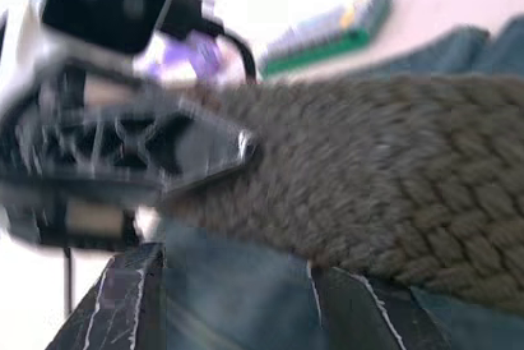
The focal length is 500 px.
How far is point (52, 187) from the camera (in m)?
0.13
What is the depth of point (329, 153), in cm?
8.8
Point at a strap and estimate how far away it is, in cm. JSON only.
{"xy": [436, 182], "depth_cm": 7.6}
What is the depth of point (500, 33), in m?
0.38
